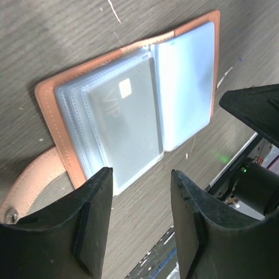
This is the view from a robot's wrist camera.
How far ahead, along the approach direction, is the salmon-pink leather card holder at (131, 111) from the gripper fingers?
A) 9 centimeters
B) 4 centimeters
C) 2 centimeters
Answer:
B) 4 centimeters
In this picture, the sleeve at (185, 87) is left of the gripper or right?
A) left
B) right
Answer:
B) right
how far forward along the gripper's pointing direction is the sleeve at (185, 87) relative to the finger tips
A) 8 centimeters
B) 15 centimeters
Answer:
A) 8 centimeters
